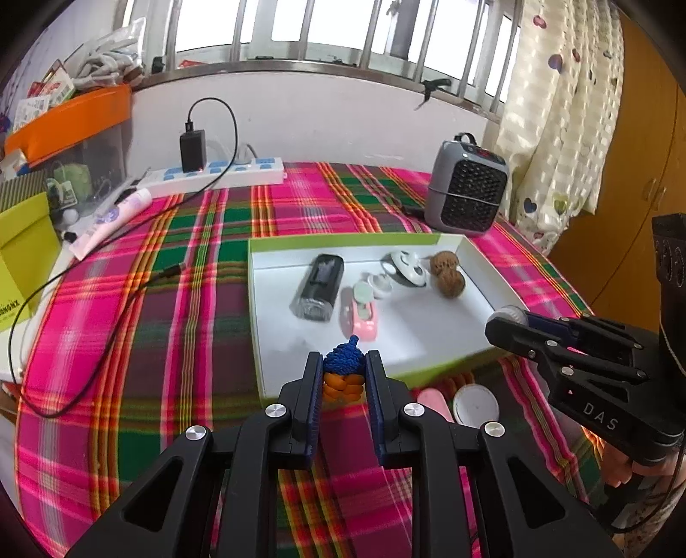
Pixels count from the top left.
[request] distance from camera to the spot at (401, 432)?
A: 5.9 inches B: 1.4 inches C: 2.9 inches D: 12.0 inches
[reply] C: 2.9 inches
[request] distance from camera to the spot at (520, 259)?
A: 6.9 inches B: 3.4 inches C: 13.9 inches D: 28.2 inches
[reply] C: 13.9 inches
[request] distance from camera to the spot at (212, 257)?
A: 6.5 inches B: 3.0 inches C: 9.6 inches D: 4.4 inches
[reply] C: 9.6 inches
[request] distance from camera to the spot at (519, 299)?
A: 3.9 inches B: 8.5 inches C: 5.7 inches D: 2.6 inches
[reply] B: 8.5 inches
[request] distance from camera to the spot at (259, 287)?
A: 18.2 inches B: 8.8 inches C: 78.6 inches D: 37.9 inches
[reply] B: 8.8 inches
